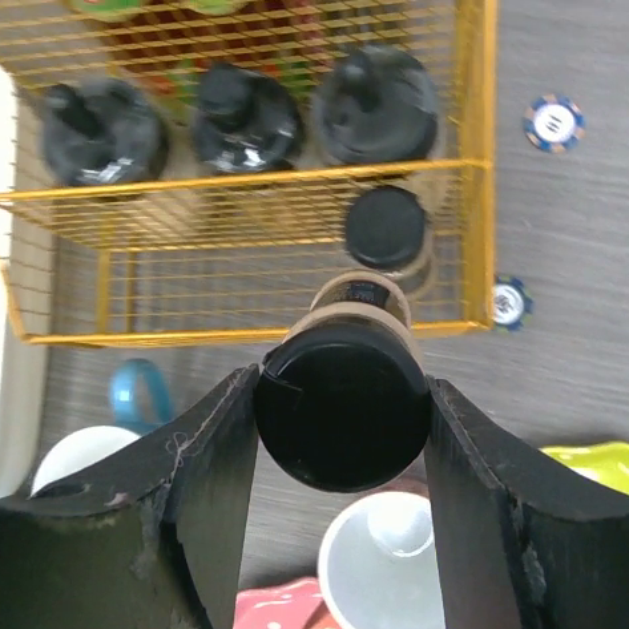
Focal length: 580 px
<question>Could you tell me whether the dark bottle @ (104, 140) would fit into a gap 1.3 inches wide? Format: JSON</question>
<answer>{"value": false}</answer>
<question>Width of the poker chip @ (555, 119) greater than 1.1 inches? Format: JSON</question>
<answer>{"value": true}</answer>
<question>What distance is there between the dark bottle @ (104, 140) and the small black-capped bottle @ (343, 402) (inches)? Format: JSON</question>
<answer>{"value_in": 9}</answer>
